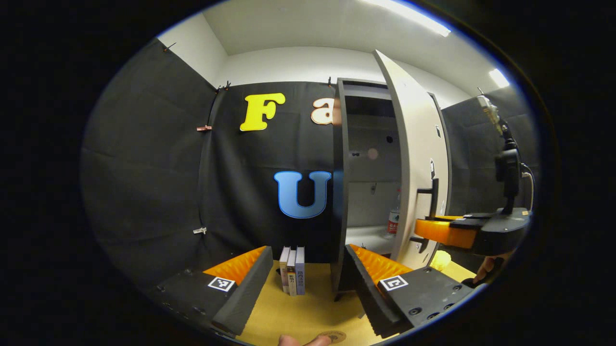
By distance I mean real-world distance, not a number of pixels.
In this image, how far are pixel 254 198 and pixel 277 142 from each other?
0.389 meters

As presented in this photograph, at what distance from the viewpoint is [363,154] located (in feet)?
2.235

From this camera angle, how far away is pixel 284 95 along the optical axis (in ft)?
2.843

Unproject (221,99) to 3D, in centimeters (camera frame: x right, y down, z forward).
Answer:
(-59.4, -59.6, 82.5)

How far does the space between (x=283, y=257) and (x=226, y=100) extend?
1.101 meters

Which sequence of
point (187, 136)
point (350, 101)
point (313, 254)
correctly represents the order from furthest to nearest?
point (313, 254) > point (187, 136) > point (350, 101)

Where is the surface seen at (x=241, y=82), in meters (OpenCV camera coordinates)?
(-0.487, -0.773, 0.869)

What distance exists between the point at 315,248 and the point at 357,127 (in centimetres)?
80.1

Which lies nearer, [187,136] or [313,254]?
[187,136]

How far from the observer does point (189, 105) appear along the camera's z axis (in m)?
0.593

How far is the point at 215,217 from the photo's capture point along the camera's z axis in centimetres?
81.2

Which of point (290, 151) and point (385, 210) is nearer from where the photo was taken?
point (385, 210)

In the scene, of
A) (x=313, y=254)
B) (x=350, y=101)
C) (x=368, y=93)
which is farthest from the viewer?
(x=313, y=254)

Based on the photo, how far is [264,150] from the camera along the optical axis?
0.856 m

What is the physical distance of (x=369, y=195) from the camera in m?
0.669

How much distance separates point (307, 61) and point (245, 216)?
1.327 m

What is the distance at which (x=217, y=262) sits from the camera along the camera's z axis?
77.2 centimetres

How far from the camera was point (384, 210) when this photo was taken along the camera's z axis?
2.176ft

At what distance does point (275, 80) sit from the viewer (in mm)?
875

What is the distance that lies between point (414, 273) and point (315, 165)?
31.75 inches

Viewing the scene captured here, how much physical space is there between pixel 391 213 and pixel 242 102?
1075mm

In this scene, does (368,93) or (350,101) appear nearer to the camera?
(368,93)

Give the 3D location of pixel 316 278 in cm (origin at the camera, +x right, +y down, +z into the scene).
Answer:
(5.2, 63.5, 65.8)
